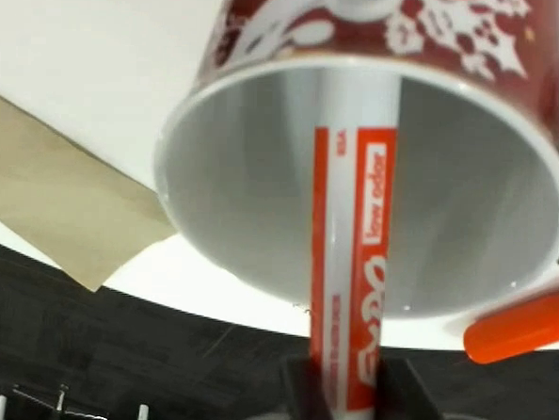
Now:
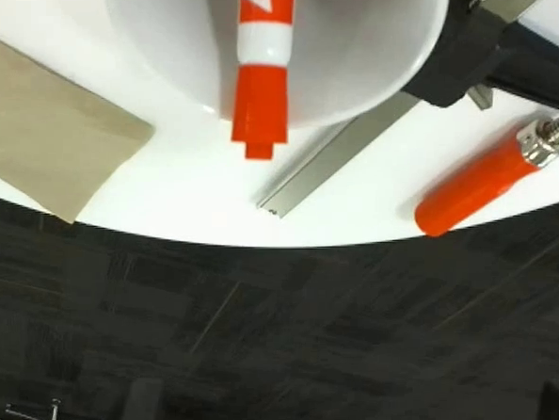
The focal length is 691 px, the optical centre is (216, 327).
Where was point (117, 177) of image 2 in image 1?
[146, 254]
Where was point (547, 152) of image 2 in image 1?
out of view
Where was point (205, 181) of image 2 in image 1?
hidden
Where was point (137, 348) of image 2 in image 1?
[150, 348]
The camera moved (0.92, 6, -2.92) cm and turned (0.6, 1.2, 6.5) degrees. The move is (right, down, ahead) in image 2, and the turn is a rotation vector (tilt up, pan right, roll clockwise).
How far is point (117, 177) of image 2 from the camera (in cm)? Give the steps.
Same point in image 1: (146, 254)
Lens distortion: small
Corrected for the turn = (146, 254) rotated by (-0.6, -1.2, -6.5) degrees = (124, 270)
Shift in y = 270 - 177 = 93 px
Pixels from centre = 270 - 327 = -57 px
Depth = (focal length * move down - pixels from centre * move ahead) / shift = (691 * 6 - (-57) * (-2.92)) / 93 = (4146 - 166.44) / 93 = 3979.56 / 93 = 42.8 cm
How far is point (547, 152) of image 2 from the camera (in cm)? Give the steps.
Same point in image 1: out of view, so can't triangulate
Depth by eye ~ 32.3 cm
